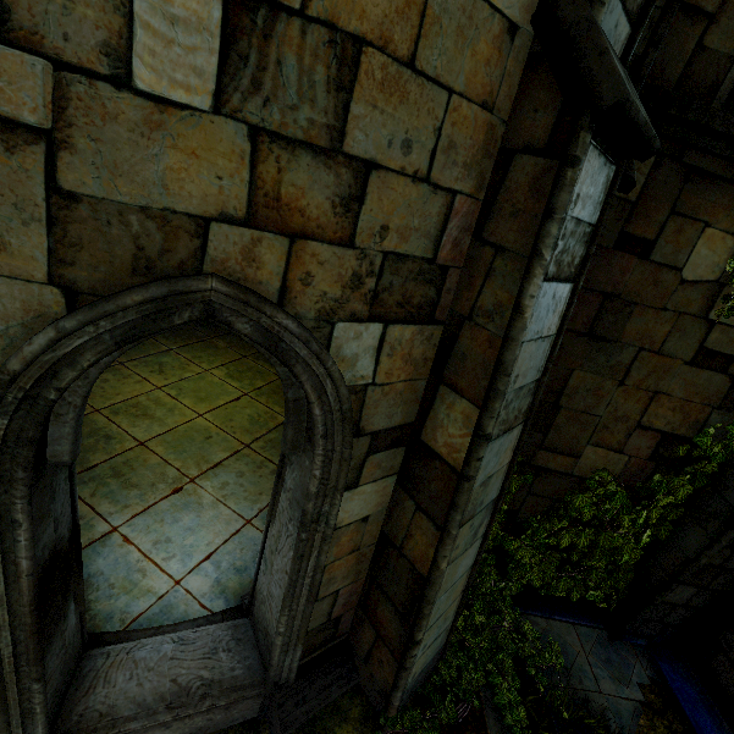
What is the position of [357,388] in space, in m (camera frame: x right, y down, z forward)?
(-0.06, 0.15, 2.62)

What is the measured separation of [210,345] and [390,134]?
849 cm

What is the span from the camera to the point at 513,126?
2308mm

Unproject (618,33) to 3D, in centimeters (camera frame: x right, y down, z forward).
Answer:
(146, -194, 221)

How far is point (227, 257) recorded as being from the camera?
1.87 m

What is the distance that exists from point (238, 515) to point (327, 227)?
15.7 ft

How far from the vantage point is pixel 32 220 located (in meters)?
1.59

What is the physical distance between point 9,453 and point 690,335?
5794mm

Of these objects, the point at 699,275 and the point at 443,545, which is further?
the point at 699,275

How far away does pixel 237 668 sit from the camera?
12.4 feet

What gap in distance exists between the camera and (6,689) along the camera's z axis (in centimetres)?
259

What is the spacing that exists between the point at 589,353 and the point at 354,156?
3.57 meters

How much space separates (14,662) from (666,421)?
6227 millimetres

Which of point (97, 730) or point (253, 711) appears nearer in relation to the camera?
point (97, 730)

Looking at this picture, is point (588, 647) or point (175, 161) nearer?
point (175, 161)

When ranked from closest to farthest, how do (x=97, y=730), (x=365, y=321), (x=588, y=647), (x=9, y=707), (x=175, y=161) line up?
1. (x=175, y=161)
2. (x=365, y=321)
3. (x=9, y=707)
4. (x=97, y=730)
5. (x=588, y=647)

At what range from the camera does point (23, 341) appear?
1773 millimetres

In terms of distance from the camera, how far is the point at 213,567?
484 cm

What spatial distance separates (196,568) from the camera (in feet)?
15.7

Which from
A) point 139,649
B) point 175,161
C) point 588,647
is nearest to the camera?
point 175,161

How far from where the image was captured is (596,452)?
474 centimetres

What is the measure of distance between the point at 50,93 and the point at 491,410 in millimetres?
2617

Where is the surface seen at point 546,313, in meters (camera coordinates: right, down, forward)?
(1.23, -0.37, 2.64)
